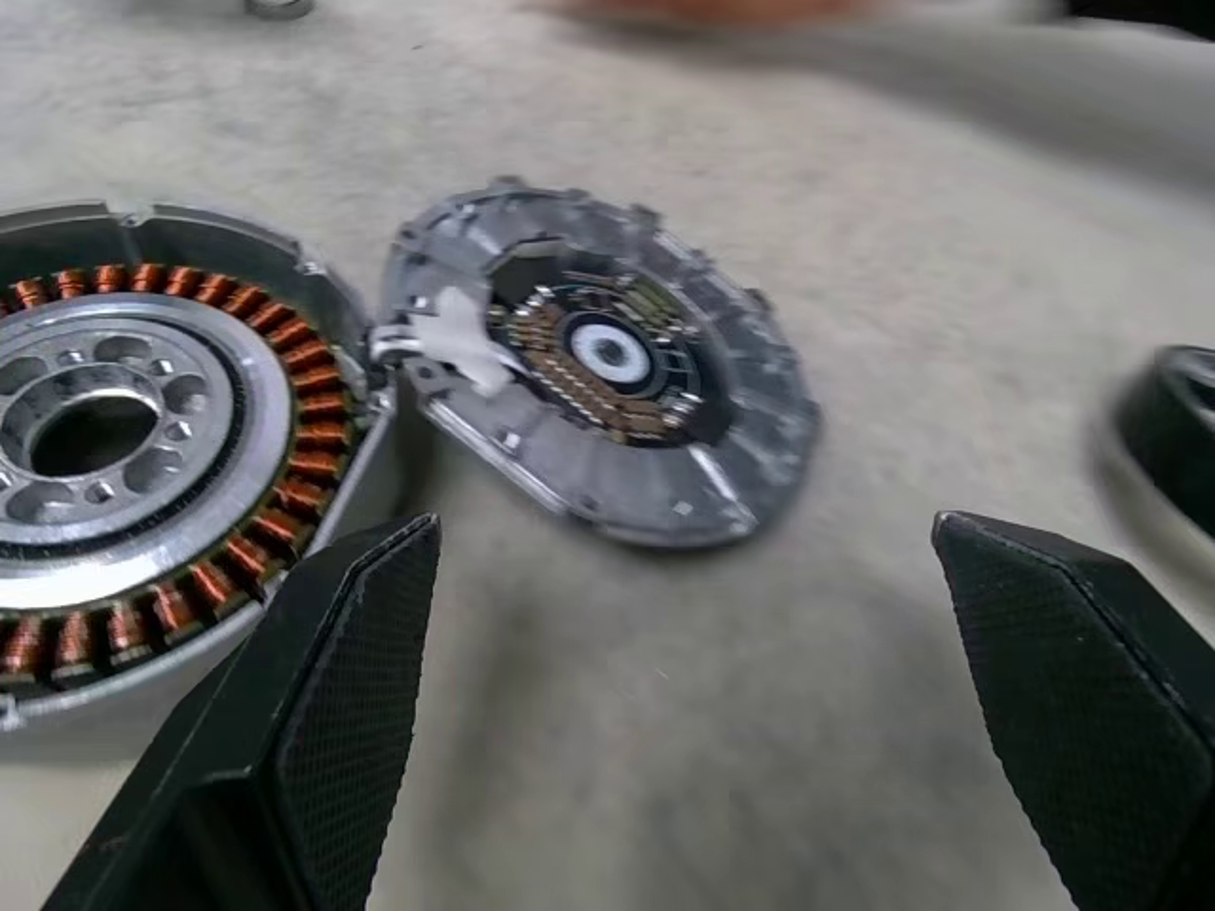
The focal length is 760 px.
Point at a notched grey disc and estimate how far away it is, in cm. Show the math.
Pixel: (579, 346)
Edges: (415, 221), (788, 501)
Size in the image = √((788 − 415)² + (501 − 221)²) = 466 px
Physical size ≈ 8.6 cm
Distance from the camera = focal length × physical size / size in the image = 760 × 8.6 / 466 = 14.0 cm
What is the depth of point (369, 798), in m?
0.074
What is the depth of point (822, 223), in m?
0.201
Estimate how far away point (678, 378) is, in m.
0.149
